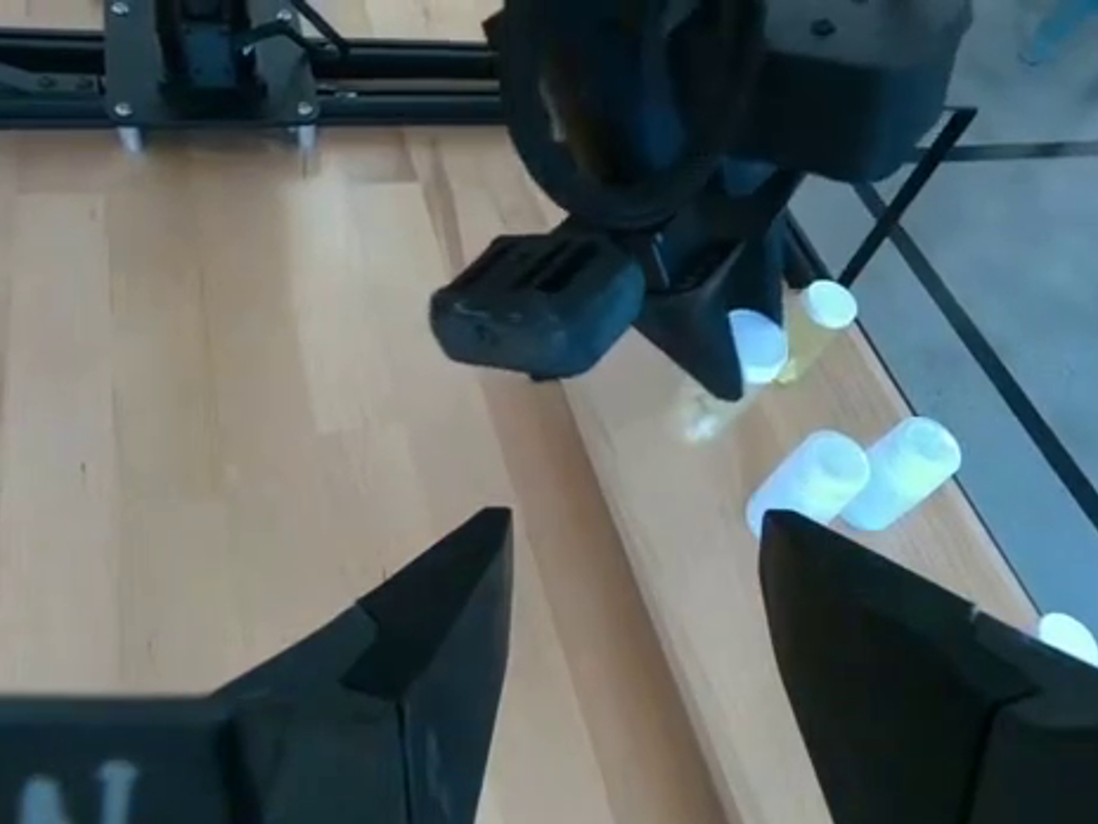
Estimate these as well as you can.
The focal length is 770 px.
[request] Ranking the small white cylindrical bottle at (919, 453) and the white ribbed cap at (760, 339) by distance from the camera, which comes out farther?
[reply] It would be the small white cylindrical bottle.
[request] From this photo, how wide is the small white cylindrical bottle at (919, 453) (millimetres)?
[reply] Best guess: 34 mm.
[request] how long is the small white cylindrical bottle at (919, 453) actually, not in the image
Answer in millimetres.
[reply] It comes to about 65 mm.
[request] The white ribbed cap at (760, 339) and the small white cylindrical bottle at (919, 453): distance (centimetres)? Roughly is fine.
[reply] That's roughly 12 cm.
